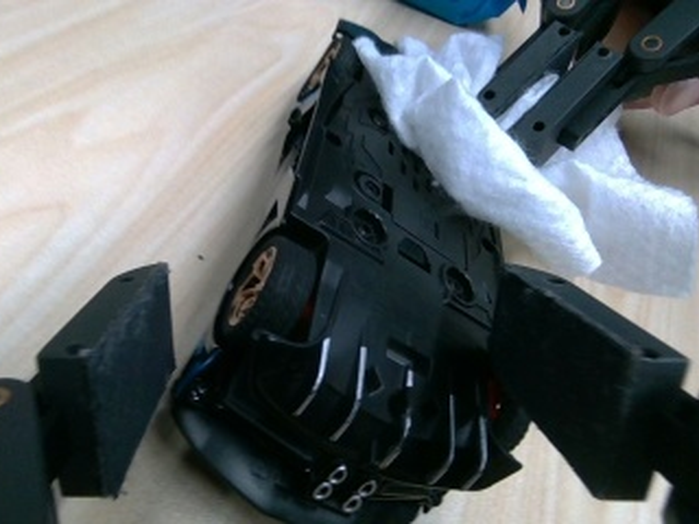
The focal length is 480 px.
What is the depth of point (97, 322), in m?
0.07
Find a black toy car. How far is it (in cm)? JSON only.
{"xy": [346, 413], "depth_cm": 7.4}
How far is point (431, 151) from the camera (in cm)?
11.0
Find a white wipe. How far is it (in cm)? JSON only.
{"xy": [608, 225], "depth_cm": 12.2}
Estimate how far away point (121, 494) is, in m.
0.10
